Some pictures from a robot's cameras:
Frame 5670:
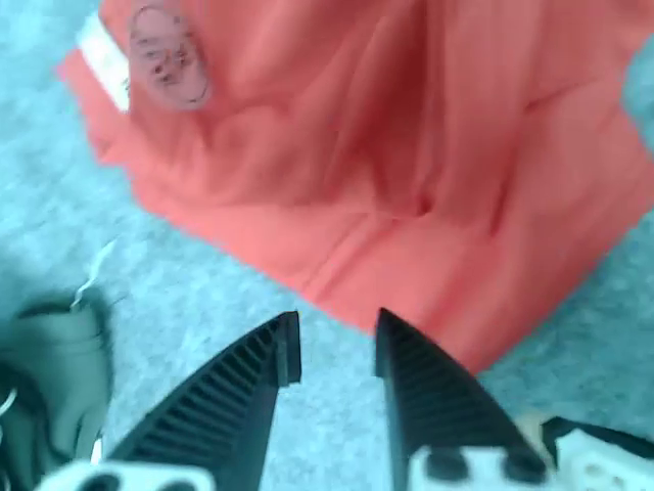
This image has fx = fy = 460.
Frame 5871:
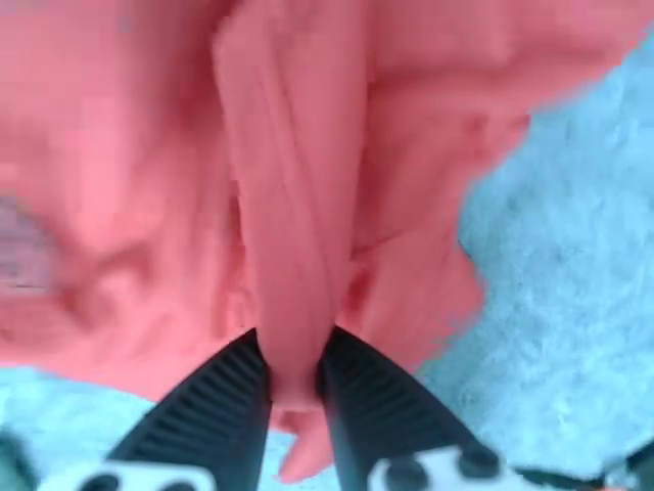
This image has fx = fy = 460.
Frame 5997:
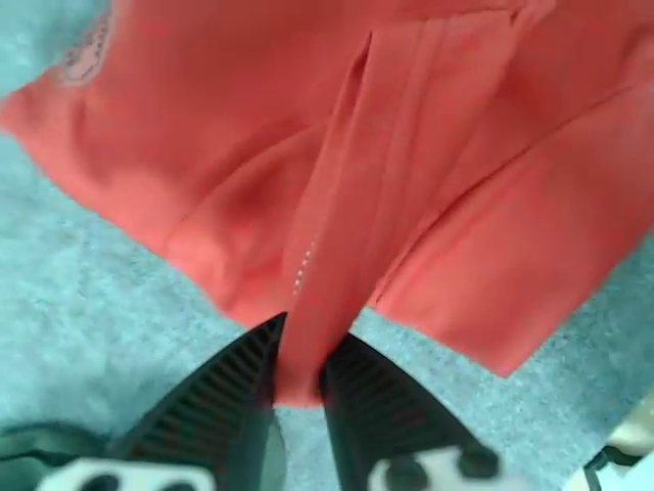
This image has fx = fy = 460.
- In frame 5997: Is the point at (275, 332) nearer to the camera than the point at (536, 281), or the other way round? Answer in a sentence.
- That would be the point at (275, 332).
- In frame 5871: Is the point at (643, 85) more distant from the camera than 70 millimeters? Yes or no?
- Yes
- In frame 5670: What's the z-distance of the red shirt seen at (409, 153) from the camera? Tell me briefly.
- Close to 171 millimeters.
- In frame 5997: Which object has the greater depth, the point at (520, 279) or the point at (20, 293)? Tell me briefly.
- Farther: the point at (20, 293)
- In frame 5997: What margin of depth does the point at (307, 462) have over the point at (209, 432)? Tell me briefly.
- Something like 160 millimeters.
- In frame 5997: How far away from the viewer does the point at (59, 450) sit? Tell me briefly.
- 238 millimeters.
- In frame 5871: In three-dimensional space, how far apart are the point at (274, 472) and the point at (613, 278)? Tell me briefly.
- Best guess: 163 millimeters.
